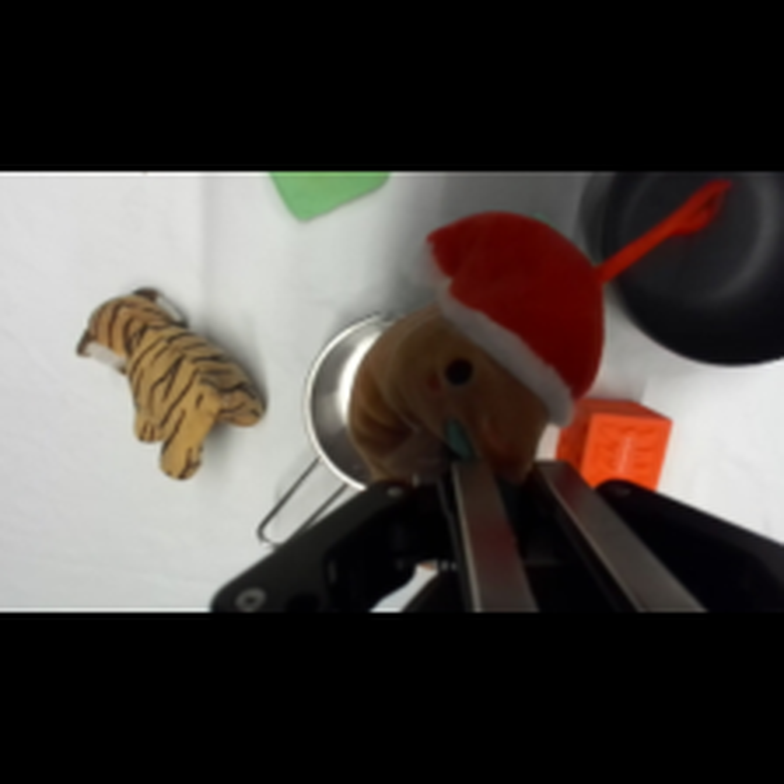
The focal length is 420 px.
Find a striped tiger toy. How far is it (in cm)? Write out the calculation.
Position in the image: (173, 376)
Endpoints: (111, 301), (213, 430)
Size in pixels = √((213 − 111)² + (430 − 301)²) = 164 px
True size ≈ 11.8 cm
Distance from the camera = focal length × true size ÷ size in pixels = 420 × 11.8 ÷ 164 = 30.2 cm
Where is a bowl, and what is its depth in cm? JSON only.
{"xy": [701, 264], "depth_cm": 31.1}
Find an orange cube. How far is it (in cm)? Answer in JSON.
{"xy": [617, 442], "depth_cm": 29.4}
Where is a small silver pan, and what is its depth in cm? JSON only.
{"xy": [334, 407], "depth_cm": 32.4}
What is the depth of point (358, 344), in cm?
30.9
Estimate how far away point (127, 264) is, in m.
0.329
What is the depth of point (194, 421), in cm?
27.9
